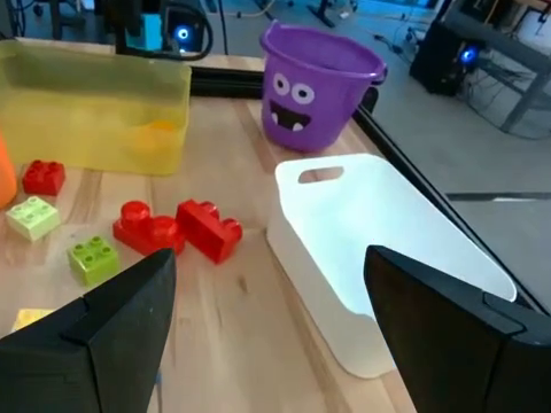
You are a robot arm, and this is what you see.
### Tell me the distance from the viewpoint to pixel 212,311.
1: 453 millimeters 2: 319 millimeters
2

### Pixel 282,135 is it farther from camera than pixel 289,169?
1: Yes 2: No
1

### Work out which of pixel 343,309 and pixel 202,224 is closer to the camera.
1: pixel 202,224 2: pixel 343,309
2

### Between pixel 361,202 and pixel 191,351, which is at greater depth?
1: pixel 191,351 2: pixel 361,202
2

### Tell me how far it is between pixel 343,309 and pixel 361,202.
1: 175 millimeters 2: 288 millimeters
1

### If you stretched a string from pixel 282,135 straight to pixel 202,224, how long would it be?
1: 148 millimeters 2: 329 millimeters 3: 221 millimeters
3

